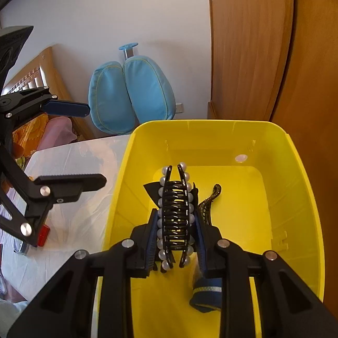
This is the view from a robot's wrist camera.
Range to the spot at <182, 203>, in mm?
107 mm.
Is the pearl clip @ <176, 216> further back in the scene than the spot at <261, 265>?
Yes.
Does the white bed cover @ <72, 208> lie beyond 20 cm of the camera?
Yes.
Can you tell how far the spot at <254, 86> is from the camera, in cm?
35.8 cm.
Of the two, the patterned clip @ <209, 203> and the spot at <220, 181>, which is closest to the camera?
The patterned clip @ <209, 203>.
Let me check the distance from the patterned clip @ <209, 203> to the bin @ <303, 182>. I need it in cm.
14.5 cm.
